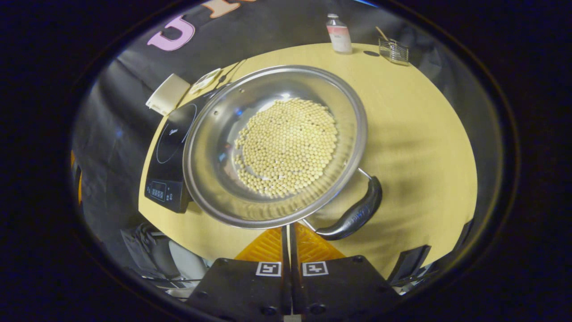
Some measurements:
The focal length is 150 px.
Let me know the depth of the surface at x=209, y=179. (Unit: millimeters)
209 mm
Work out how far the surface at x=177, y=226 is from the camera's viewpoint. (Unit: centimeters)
25.6 cm
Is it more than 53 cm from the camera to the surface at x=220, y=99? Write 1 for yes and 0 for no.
0
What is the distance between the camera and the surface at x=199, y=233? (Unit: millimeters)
230 mm
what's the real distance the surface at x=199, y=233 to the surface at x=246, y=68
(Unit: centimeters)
60.5 cm
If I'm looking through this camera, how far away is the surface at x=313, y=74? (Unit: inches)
6.7 in
